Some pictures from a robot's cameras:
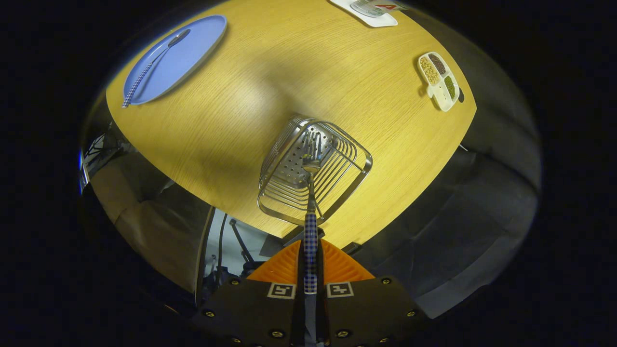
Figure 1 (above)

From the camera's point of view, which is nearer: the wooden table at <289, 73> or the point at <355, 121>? wooden table at <289, 73>
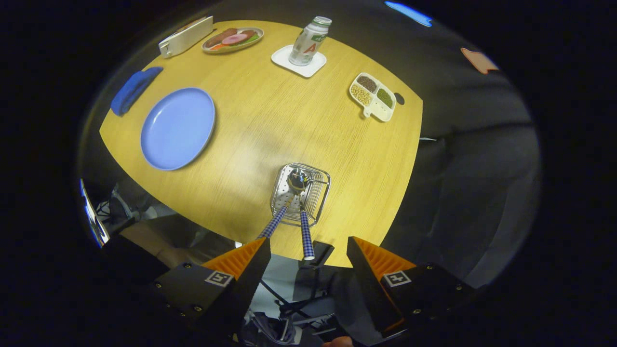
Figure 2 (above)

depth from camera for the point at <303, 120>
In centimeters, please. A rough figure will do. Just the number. 32
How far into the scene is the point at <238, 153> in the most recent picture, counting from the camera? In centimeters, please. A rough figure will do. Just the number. 29
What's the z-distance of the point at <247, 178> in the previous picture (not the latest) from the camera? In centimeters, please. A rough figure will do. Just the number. 22
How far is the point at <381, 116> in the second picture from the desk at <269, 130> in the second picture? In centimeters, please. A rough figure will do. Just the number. 29
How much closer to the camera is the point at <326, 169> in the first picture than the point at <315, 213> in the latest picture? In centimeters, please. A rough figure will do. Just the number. 9
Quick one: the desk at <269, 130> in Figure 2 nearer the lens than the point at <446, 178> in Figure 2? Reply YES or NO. YES.
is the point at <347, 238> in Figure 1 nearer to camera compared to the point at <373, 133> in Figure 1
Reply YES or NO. NO.
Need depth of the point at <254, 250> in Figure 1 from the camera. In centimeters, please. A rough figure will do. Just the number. 115
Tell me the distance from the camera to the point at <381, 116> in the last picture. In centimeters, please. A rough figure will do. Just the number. 36
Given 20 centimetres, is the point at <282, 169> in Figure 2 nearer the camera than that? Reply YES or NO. NO.
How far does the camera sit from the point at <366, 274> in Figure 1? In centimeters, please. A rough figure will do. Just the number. 8
